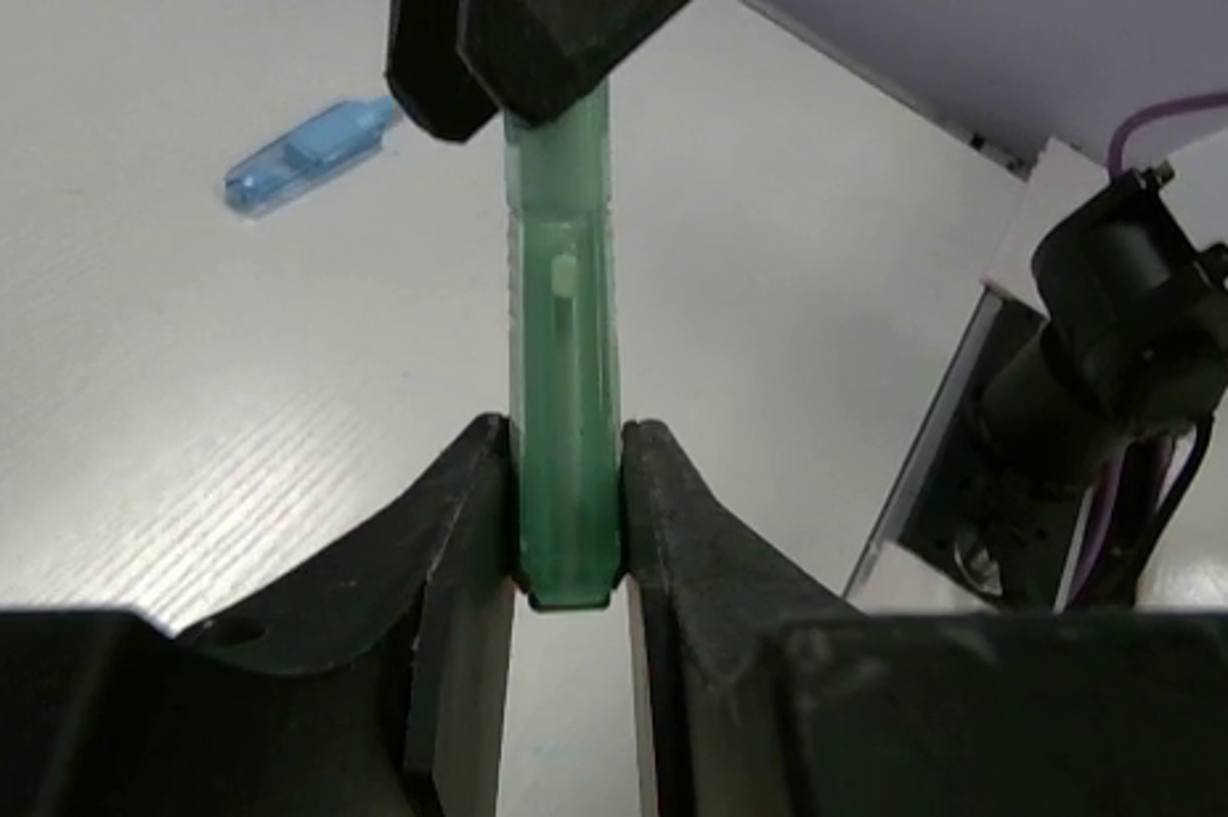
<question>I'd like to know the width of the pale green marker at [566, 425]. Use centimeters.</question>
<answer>1.2 centimeters</answer>
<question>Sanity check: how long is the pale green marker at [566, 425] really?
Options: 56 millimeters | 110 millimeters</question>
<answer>56 millimeters</answer>
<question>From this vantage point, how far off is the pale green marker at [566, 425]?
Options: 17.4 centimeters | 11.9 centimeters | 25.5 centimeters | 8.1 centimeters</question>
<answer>11.9 centimeters</answer>
